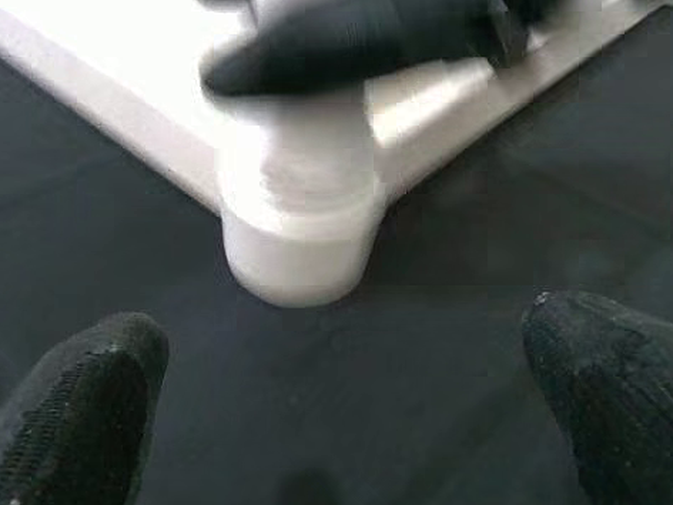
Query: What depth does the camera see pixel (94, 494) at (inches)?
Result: 2.7 in
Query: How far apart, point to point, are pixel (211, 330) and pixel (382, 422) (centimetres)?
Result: 6.5 cm
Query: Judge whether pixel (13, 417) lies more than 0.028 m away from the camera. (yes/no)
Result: Yes
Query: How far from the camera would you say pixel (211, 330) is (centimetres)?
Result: 19.6 cm
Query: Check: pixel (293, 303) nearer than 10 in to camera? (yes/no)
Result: Yes
